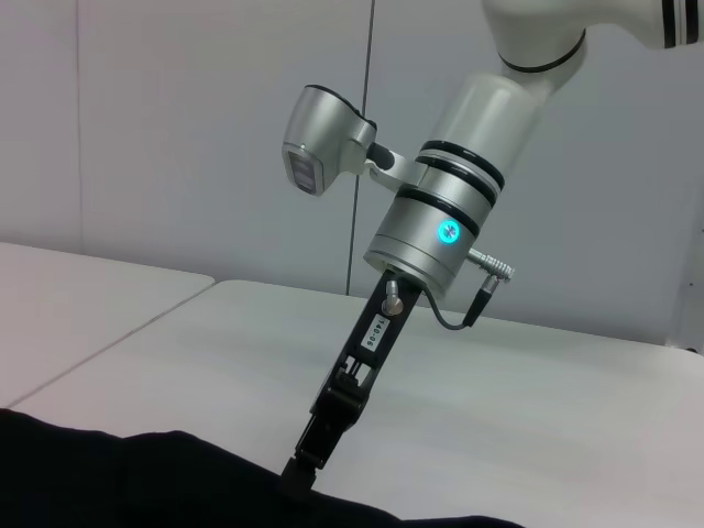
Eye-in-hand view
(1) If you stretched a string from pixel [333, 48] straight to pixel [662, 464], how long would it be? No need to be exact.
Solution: roughly 54 centimetres
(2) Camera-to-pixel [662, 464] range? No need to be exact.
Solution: roughly 51 centimetres
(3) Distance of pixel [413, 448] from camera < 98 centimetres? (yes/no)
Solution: yes
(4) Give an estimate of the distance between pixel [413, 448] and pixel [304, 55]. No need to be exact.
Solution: roughly 48 centimetres
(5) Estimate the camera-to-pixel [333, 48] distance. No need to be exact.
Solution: roughly 77 centimetres
